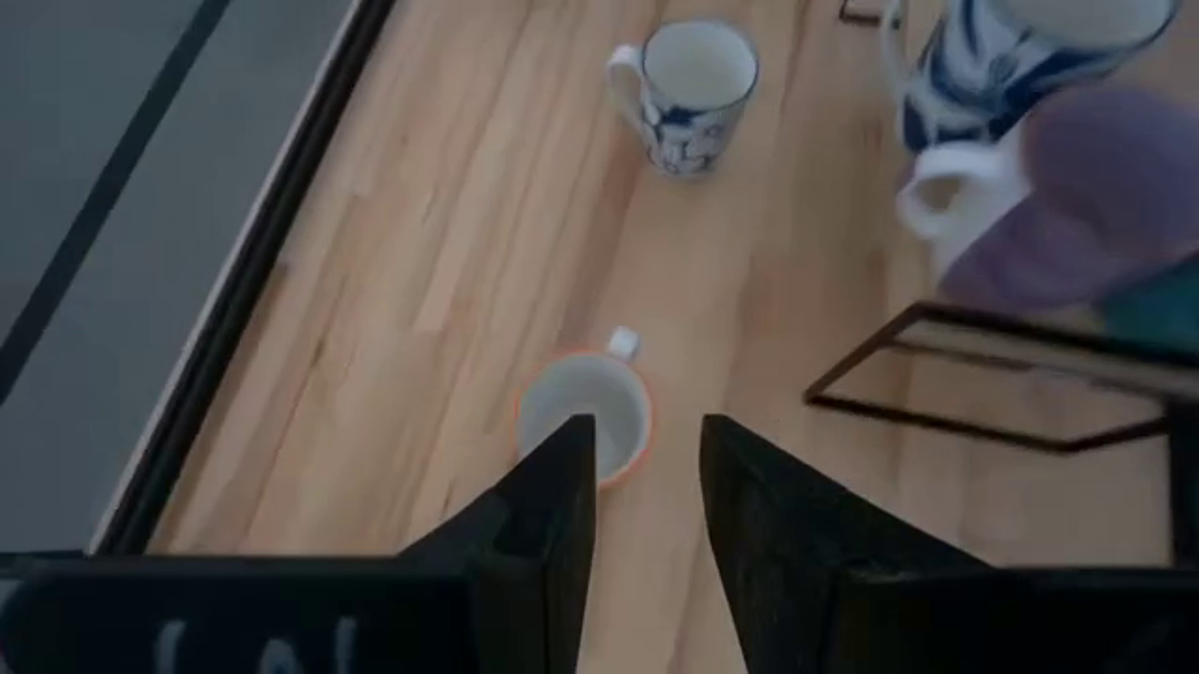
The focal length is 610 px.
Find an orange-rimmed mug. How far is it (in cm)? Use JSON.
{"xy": [589, 382], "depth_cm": 38.1}
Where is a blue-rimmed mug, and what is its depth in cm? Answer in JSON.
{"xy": [694, 64], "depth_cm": 46.7}
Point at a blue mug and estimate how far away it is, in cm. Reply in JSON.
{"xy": [1008, 47], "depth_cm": 28.6}
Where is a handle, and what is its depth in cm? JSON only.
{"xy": [956, 160], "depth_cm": 27.2}
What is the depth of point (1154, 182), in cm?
25.4
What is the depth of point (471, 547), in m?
0.062
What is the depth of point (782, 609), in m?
0.073
